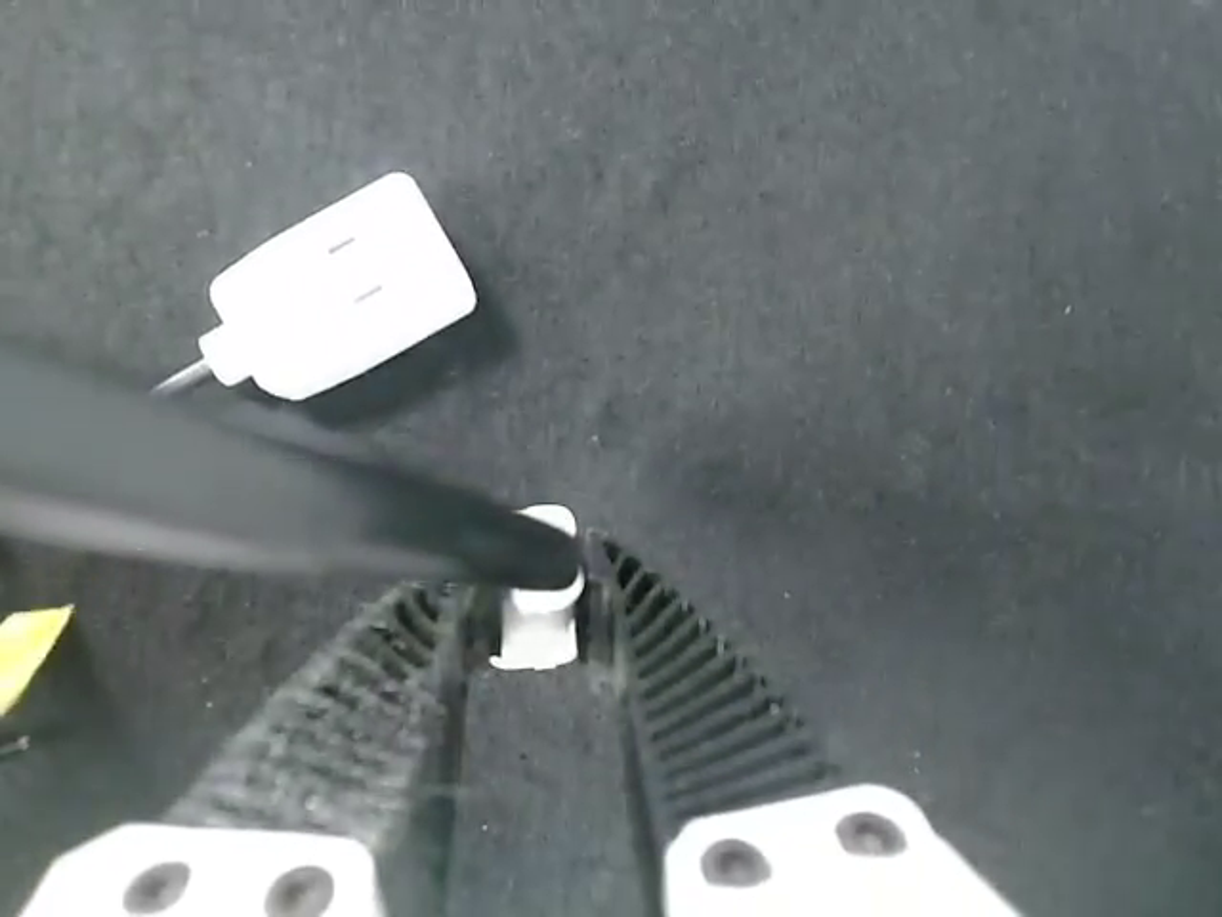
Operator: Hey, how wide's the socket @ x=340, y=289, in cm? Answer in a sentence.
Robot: A grasp on the socket @ x=340, y=289 requires a jaw opening of about 3.3 cm.
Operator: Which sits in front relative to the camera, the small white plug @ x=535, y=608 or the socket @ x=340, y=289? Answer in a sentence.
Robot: Comparing how far the small white plug @ x=535, y=608 and the socket @ x=340, y=289 are from the camera, the nearer is the small white plug.
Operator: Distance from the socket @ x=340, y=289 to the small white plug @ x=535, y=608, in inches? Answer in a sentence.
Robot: The actual distance between the small white plug @ x=535, y=608 and the socket @ x=340, y=289 is close to 3.4 in.
